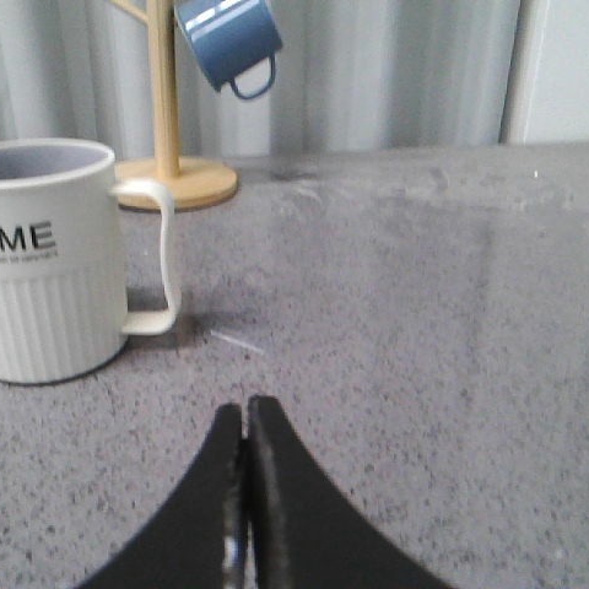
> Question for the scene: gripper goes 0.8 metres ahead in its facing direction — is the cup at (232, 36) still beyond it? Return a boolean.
false
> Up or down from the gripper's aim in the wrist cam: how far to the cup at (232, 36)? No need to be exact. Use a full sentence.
The up/down offset of the cup at (232, 36) from the tool axis, in the end effector's frame, is 0.08 metres up.
